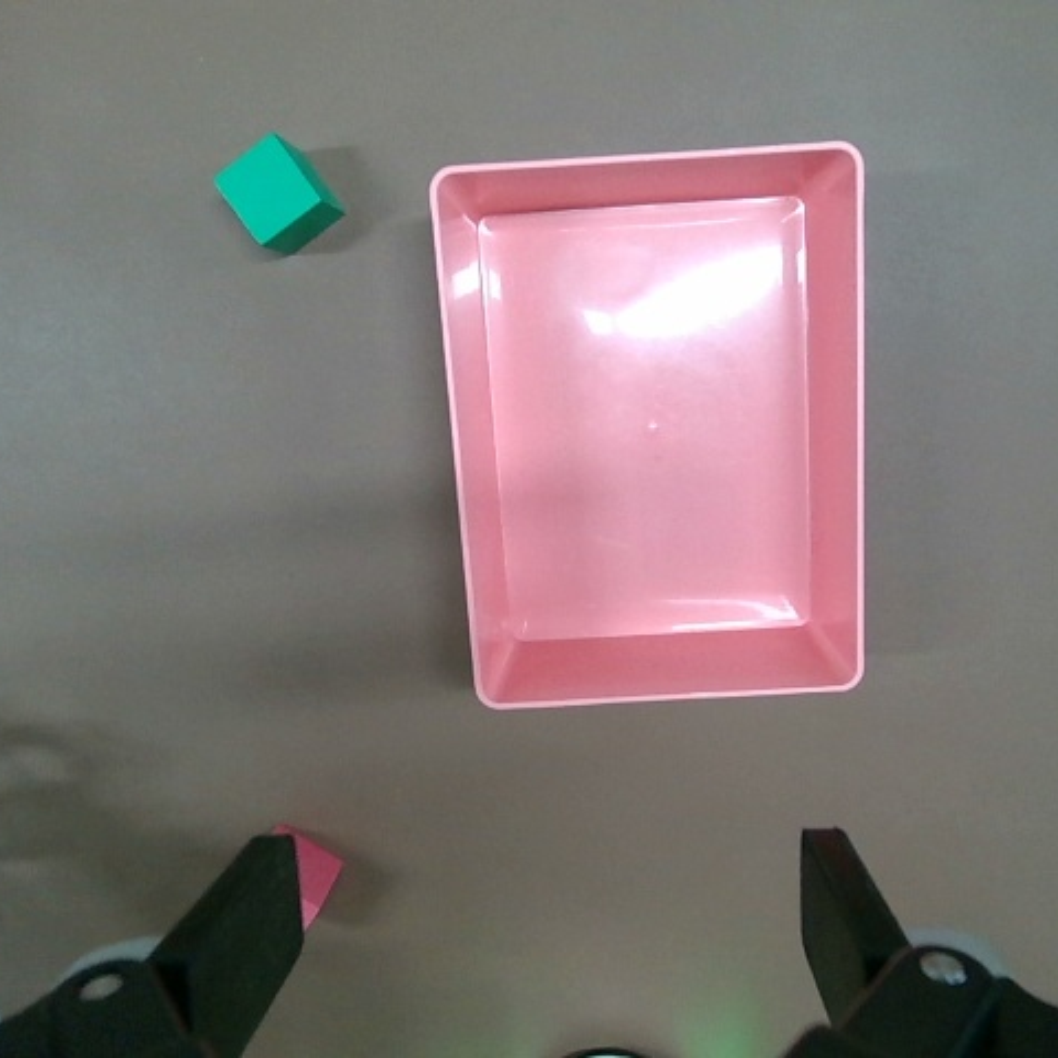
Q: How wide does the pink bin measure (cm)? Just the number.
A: 24.7
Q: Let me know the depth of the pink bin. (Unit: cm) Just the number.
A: 54.3
